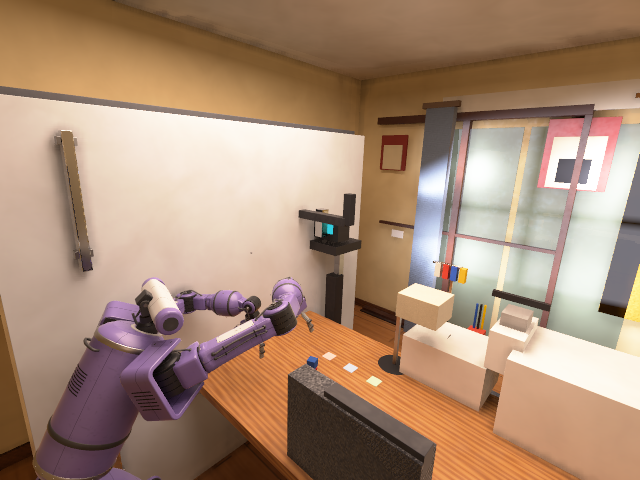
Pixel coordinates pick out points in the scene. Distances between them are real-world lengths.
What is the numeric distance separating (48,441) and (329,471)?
0.835 meters

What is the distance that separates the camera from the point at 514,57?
267.0 centimetres

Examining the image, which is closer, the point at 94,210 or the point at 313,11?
the point at 94,210

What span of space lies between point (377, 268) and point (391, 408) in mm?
2518

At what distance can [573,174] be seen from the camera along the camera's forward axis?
2467mm

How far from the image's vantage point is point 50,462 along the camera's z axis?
0.914m

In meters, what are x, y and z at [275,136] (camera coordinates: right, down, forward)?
(-0.254, -0.590, 1.865)

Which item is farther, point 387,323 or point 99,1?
point 387,323

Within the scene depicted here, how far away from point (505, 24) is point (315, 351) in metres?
2.336

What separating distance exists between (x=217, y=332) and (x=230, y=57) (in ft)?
6.634

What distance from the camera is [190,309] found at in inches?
61.39

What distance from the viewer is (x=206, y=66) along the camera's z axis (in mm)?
2373

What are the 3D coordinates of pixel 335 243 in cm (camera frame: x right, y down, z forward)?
(10.3, 2.3, 218.4)

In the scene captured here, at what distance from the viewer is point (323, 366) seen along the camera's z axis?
69.04 inches

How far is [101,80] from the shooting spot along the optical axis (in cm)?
193.5

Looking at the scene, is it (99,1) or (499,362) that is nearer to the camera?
(499,362)

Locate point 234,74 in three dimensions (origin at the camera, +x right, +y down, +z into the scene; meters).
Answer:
(-0.664, -1.286, 2.543)

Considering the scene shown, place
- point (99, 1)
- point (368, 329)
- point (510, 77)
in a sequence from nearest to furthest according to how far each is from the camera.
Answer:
point (99, 1) < point (510, 77) < point (368, 329)

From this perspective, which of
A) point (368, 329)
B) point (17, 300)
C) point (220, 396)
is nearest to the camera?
point (17, 300)

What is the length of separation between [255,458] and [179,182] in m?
1.732

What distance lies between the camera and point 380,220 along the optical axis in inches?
145.65

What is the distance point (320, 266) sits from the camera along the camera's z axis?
238.2 cm

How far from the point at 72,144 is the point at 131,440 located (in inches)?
53.98
